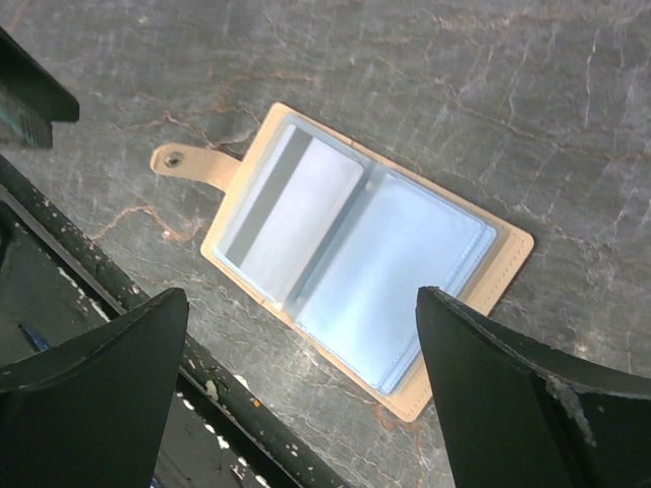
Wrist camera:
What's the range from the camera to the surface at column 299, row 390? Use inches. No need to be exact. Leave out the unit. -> 9
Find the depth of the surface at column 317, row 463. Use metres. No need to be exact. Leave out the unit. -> 0.24
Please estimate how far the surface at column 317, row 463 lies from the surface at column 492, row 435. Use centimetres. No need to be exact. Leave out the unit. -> 17
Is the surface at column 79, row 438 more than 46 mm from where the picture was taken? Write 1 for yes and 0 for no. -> 1
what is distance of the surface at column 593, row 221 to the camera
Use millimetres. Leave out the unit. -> 188
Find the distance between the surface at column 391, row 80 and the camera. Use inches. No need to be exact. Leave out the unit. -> 9
